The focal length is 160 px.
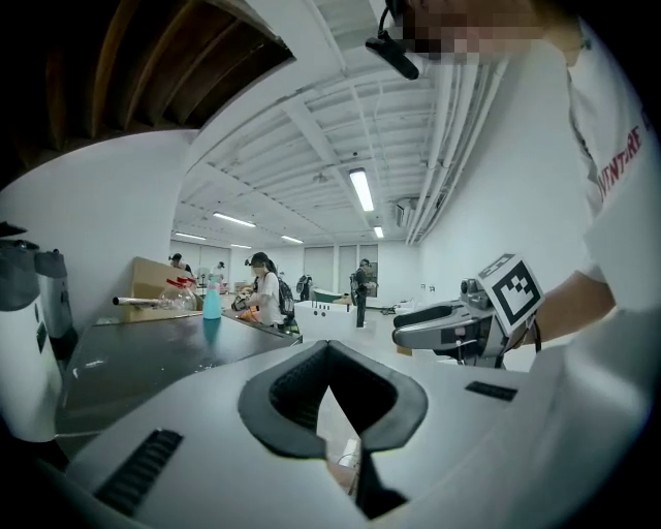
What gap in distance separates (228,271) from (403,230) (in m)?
5.74

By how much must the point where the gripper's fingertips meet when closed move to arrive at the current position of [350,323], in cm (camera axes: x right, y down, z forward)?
(47.1, 122.7, 308.2)

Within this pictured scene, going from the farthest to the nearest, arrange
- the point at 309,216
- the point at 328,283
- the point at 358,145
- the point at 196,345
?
the point at 328,283 → the point at 309,216 → the point at 358,145 → the point at 196,345

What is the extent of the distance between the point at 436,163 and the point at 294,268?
4.73 m

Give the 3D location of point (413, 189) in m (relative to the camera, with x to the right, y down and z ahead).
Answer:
(1.527, -1.335, 2.431)

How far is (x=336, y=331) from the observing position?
321.8 centimetres

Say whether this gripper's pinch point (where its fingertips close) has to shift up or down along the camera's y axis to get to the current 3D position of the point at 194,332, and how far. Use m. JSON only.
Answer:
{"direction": "down", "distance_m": 0.174}

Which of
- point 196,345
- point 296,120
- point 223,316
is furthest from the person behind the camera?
point 296,120

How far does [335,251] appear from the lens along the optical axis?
503.1 centimetres

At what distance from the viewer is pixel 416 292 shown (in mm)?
4181

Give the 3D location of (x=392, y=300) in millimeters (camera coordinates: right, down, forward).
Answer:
(1962, 1094, 4462)

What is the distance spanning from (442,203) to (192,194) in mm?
4766

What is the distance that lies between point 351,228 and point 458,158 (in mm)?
3745

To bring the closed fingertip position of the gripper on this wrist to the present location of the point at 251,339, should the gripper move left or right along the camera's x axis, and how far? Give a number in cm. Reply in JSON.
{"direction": "left", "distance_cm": 24.7}

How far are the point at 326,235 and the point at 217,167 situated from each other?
350.4 centimetres

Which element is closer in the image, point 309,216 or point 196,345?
point 196,345

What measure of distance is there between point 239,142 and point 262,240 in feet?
12.60

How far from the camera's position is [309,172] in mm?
2144

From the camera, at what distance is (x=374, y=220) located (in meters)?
4.09

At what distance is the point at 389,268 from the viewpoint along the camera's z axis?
463.2 cm

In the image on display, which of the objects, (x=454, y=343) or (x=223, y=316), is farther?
(x=223, y=316)

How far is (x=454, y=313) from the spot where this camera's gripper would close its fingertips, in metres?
0.15

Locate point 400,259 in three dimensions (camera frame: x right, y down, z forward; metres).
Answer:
(2.213, -0.132, 4.541)

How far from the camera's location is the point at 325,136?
1476 millimetres

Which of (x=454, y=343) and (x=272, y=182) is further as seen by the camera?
(x=272, y=182)

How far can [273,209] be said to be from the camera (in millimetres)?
3425

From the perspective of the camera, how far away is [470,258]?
1606mm
